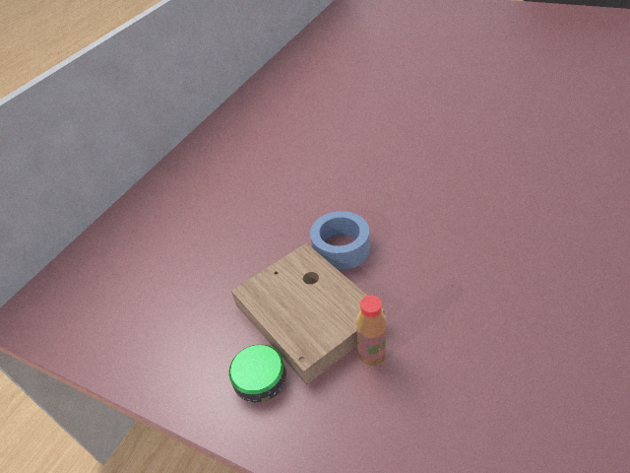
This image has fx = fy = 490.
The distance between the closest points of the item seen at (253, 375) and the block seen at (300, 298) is 0.6 centimeters.
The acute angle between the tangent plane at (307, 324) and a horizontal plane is 0°.
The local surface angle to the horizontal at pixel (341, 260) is 90°.
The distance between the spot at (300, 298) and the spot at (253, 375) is 15.3 centimeters.
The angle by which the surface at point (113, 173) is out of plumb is 0°.
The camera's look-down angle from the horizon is 45°.
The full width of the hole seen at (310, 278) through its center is 2.8 centimeters.
